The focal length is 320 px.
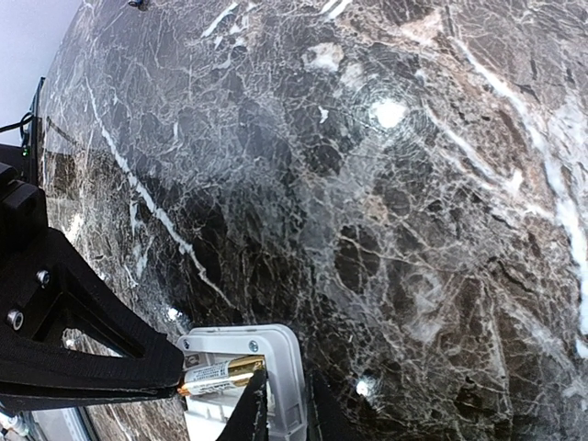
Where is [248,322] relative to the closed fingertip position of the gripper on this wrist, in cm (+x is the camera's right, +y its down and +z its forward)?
(-1.4, -1.4, 2.0)

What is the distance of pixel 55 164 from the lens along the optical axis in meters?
0.28

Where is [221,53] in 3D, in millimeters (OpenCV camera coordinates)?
(-30, -78, 131)

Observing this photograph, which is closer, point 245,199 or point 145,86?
point 245,199

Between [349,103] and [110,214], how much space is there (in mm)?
163

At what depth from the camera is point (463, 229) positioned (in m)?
0.07

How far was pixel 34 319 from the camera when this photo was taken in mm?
87

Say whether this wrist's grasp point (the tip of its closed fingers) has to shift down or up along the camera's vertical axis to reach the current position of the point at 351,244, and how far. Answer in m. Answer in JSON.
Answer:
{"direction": "up", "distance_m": 0.045}

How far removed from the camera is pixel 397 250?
0.09 m

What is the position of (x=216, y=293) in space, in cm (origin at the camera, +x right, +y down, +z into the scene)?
(-2.8, 2.9, 12.4)

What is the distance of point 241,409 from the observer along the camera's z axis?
68 mm

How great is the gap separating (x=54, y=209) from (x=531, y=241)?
37.0 centimetres

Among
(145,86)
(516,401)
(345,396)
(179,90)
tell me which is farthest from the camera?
(145,86)

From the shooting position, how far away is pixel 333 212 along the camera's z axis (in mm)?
97

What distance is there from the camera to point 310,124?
10.2 cm

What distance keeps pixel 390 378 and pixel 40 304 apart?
0.12 meters

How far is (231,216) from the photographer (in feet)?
0.40

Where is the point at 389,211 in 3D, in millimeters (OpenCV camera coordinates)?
(30, -3, 87)

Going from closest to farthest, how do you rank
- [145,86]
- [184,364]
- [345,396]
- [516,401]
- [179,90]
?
[516,401] → [345,396] → [184,364] → [179,90] → [145,86]

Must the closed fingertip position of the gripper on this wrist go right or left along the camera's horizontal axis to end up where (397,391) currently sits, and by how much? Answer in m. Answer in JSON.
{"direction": "right", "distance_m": 0.033}

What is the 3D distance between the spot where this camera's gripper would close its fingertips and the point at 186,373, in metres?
0.04

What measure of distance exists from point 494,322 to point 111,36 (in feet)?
1.07

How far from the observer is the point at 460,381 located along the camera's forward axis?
0.07 m

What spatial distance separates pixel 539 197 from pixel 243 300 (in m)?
0.10

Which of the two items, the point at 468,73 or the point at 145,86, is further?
the point at 145,86

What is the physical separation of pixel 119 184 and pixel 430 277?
0.18m

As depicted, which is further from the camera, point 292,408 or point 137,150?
point 137,150
